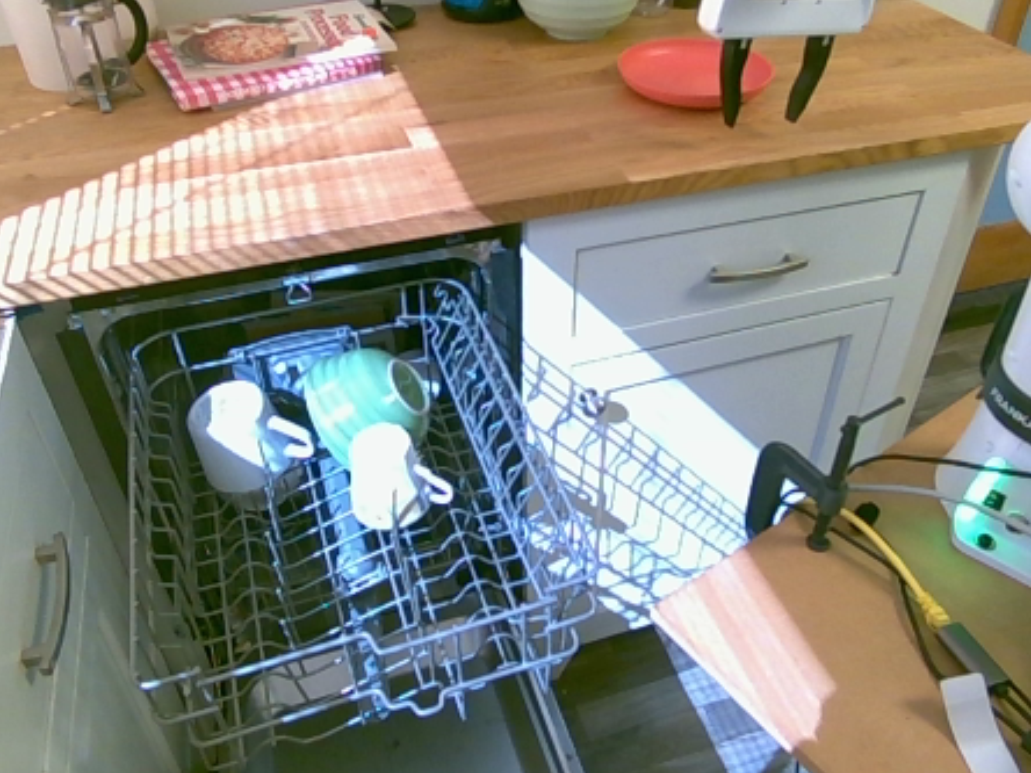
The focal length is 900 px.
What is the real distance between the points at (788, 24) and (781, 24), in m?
0.009
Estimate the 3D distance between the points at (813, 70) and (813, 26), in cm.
5.4
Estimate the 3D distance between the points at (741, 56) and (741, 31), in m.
0.031
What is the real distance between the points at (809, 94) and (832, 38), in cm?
6.1
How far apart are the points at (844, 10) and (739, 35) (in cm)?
12.6
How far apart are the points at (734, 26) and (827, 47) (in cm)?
13.5
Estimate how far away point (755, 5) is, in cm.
88.5
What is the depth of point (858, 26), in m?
0.950
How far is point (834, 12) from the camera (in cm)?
92.8
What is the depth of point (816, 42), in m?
0.950
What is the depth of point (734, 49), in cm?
91.3
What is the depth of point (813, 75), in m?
0.971
